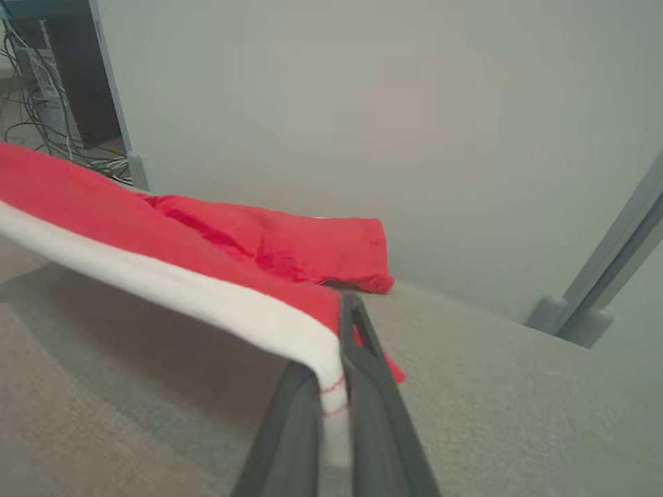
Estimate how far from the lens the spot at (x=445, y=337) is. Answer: 0.268 m
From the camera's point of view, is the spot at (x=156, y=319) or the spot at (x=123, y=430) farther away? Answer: The spot at (x=156, y=319)
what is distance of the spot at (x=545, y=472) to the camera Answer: 0.185 m
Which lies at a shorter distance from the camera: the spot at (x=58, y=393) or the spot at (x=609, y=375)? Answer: The spot at (x=58, y=393)
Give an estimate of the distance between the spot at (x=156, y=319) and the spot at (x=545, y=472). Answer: 0.270 m
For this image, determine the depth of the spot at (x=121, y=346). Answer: 0.219 m
